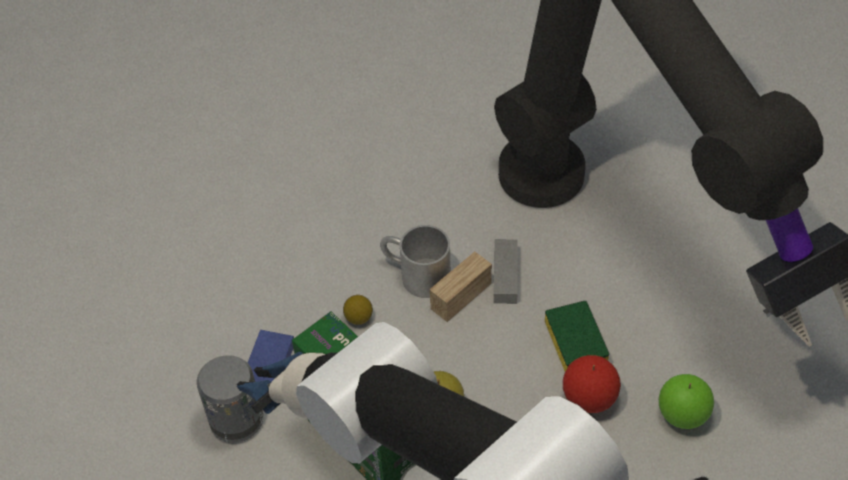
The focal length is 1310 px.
the sponge @ column 575, row 332–the can @ column 227, row 400 distance: 49 cm.
the block @ column 505, row 271 camera distance: 190 cm.
depth to the sponge @ column 575, row 332: 182 cm.
farther item, the point at column 591, row 22 vs the point at column 383, row 1: The point at column 383, row 1.
camera-to-point at column 802, row 224 distance: 155 cm.
the point at column 698, row 131 depth value: 208 cm.
